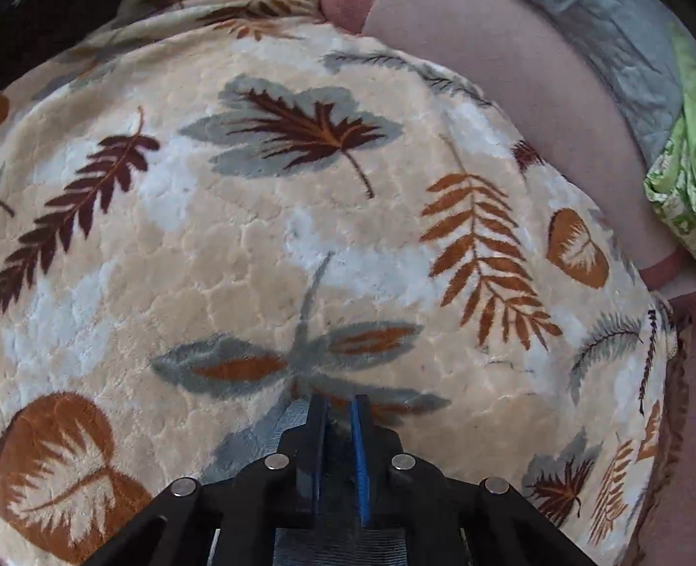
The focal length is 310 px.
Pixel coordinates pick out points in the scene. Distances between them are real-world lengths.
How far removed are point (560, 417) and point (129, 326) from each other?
324 millimetres

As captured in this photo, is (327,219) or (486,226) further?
(486,226)

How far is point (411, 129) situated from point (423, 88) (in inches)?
3.30

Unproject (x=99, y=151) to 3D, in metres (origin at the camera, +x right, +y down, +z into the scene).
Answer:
(-0.177, -0.105, 0.152)

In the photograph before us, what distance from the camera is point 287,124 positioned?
0.670 ft

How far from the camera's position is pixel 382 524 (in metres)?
0.059

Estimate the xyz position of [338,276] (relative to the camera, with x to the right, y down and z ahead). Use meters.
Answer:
(-0.005, -0.004, 0.177)

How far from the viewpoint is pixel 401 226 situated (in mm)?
204

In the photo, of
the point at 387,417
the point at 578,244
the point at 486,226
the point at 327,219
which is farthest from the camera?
the point at 578,244

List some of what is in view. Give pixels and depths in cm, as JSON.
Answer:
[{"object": "blanket", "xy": [252, 251], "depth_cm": 16.6}]

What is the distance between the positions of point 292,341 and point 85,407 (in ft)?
0.417

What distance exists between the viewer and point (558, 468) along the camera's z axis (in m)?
0.186

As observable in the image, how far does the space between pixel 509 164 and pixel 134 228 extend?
0.333 m

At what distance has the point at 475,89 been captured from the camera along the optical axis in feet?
1.019

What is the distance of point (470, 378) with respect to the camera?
0.593 feet

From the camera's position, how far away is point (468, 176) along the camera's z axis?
238 mm

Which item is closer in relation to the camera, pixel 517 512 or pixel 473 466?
pixel 517 512

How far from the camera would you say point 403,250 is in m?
0.198
